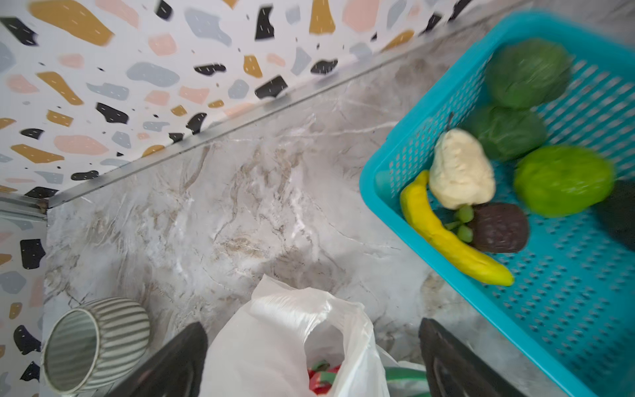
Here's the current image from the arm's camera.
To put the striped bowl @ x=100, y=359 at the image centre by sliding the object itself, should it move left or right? right
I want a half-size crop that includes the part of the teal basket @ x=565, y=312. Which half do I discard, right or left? left
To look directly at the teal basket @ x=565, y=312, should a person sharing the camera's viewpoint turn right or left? right
